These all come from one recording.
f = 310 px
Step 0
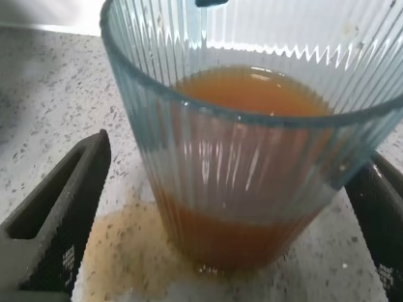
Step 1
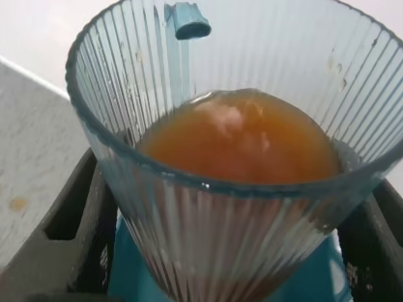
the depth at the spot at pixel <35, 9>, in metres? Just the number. 0.463
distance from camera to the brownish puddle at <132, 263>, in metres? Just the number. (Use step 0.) 0.144
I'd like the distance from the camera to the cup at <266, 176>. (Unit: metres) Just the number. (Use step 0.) 0.072
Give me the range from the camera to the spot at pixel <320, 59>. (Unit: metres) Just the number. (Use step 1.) 0.117
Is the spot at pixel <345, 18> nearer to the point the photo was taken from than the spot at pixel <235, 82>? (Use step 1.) Yes.
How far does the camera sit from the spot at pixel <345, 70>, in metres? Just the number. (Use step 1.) 0.110
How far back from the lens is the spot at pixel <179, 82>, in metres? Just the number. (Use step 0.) 0.124
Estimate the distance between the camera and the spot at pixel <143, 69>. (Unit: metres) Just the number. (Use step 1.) 0.117
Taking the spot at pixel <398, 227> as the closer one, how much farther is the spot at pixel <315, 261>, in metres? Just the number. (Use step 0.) 0.063
